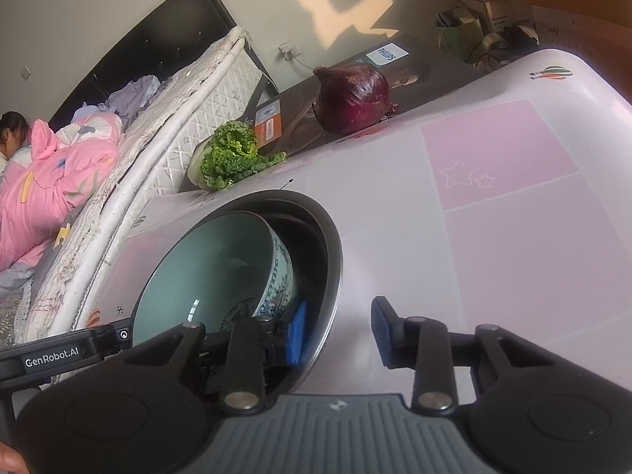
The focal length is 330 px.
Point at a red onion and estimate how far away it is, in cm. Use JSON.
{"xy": [354, 92], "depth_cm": 35.7}
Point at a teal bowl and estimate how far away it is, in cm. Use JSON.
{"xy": [229, 271], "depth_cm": 19.9}
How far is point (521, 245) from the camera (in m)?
0.16
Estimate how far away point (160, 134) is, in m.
0.72
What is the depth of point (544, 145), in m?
0.20
